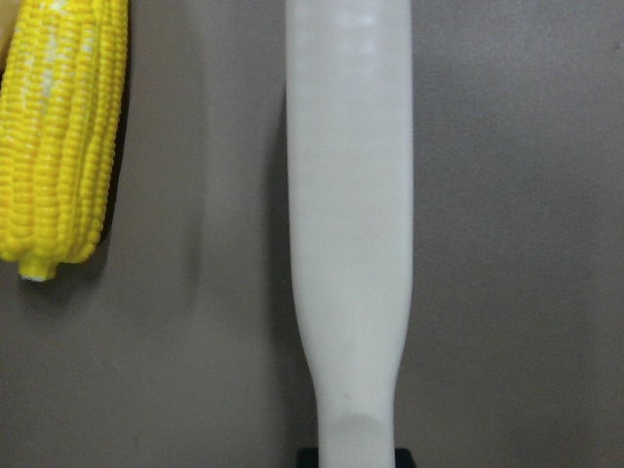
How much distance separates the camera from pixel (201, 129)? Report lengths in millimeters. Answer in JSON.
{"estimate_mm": 229}
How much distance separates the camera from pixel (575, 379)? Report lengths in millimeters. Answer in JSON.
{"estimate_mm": 201}
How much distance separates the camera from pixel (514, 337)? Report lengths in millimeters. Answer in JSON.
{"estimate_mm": 205}
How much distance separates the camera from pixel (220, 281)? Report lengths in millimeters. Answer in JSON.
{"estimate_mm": 227}
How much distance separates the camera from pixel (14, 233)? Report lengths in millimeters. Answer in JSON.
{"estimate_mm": 186}
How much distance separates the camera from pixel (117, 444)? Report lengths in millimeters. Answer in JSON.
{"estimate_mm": 236}
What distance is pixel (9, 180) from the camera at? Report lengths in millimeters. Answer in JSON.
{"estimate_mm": 185}
